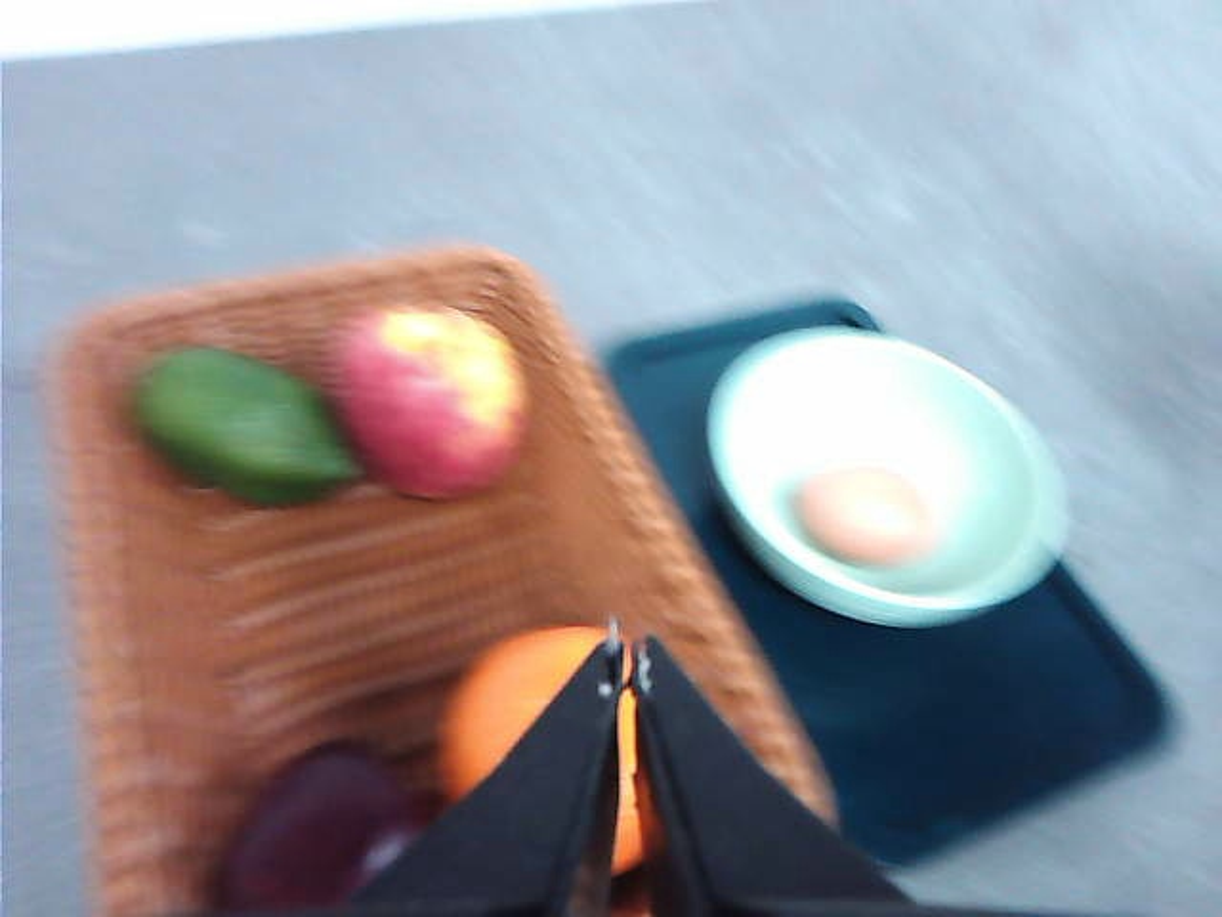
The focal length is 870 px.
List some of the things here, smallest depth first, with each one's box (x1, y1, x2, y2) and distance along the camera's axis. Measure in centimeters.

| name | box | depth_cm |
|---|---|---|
| dark purple eggplant | [220, 743, 441, 909] | 24.0 |
| orange fruit | [439, 627, 643, 873] | 27.2 |
| brown wicker basket | [55, 248, 832, 917] | 32.4 |
| red yellow apple | [336, 308, 527, 499] | 32.8 |
| dark blue tray | [609, 300, 1167, 864] | 35.1 |
| brown egg | [796, 468, 936, 565] | 39.4 |
| light green bowl | [708, 329, 1067, 627] | 41.8 |

